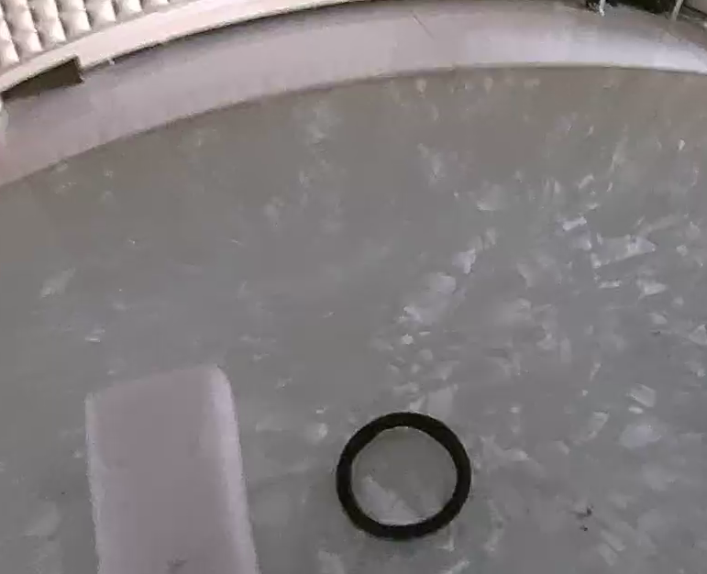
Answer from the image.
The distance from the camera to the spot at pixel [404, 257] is 24.3 centimeters.
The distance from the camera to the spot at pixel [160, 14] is 119.2 centimeters.
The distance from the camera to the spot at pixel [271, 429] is 19.6 centimeters.
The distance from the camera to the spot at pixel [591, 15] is 136.9 centimeters.
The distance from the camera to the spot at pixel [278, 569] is 16.4 centimeters.
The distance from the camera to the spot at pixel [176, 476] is 16.8 centimeters.
